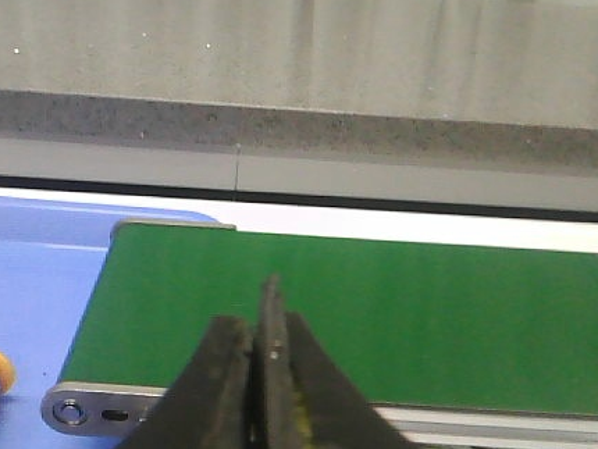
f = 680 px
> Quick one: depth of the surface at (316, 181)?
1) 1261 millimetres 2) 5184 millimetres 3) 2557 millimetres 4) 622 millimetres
4)
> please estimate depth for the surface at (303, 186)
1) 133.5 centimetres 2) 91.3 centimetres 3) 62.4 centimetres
3)
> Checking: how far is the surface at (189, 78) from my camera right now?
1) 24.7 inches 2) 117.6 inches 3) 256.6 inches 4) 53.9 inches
1)
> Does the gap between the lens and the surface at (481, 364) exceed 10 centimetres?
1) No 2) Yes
2)
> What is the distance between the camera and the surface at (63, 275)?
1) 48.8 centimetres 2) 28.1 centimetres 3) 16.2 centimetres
1)
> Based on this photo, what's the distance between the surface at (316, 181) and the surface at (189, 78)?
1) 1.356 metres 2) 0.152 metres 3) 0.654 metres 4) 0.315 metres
2)
